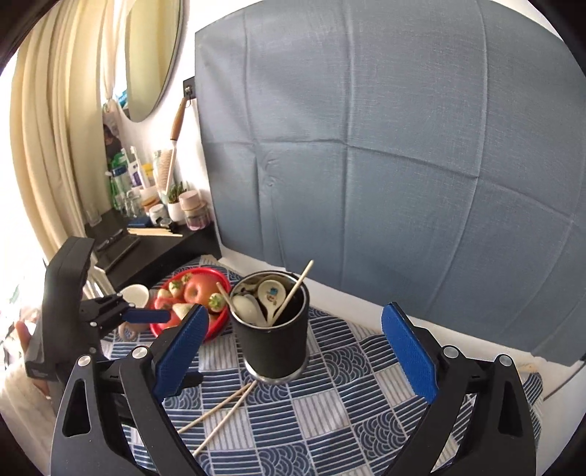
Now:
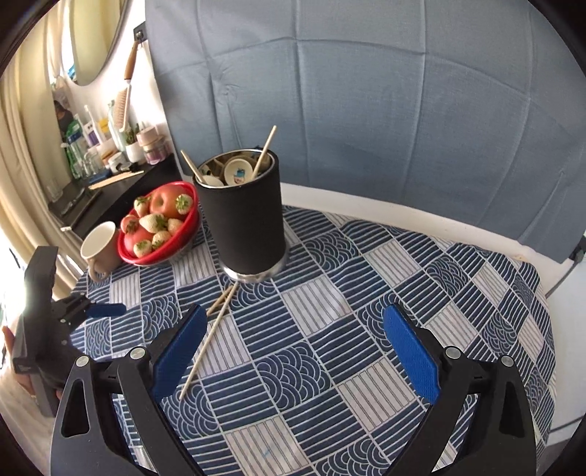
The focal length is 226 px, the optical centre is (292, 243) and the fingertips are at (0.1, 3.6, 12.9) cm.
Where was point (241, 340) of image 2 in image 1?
[250, 430]
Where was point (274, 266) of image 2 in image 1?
[291, 374]
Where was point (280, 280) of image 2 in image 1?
[294, 387]
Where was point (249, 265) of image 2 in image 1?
[269, 370]
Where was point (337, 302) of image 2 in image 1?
[339, 415]
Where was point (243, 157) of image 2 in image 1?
[277, 279]
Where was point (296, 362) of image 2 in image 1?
[292, 456]
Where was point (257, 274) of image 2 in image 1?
[274, 379]
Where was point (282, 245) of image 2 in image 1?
[302, 355]
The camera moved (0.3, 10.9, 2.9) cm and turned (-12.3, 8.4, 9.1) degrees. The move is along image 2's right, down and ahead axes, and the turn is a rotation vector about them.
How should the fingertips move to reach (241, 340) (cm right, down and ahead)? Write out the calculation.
In image 1: (250, 430)
Lens distortion: too large to triangulate
Depth ≈ 26.6 cm
Right of the camera ≈ -6.5 cm
Down from the camera ≈ 12.5 cm
Offset = (right, down, depth) − fingertips = (-6.5, 12.5, 26.6) − (0.1, 3.6, 12.9) = (-6.6, 8.9, 13.7) cm
If I closed now, would that point be between the fingertips? no
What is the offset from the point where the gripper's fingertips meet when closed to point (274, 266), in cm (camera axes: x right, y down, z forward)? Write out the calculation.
In image 1: (291, 374)
Lens distortion: too large to triangulate
Depth ≈ 33.4 cm
Right of the camera = (x − centre x) × depth ÷ focal length = (274 − 292) × 33.4 ÷ 226 = -2.7 cm
Down from the camera = (y − centre y) × depth ÷ focal length = (266 − 243) × 33.4 ÷ 226 = 3.4 cm
Offset = (right, down, depth) − fingertips = (-2.7, 3.4, 33.4) − (0.1, 3.6, 12.9) = (-2.8, -0.2, 20.5) cm
If I closed now, would that point be between the fingertips? no
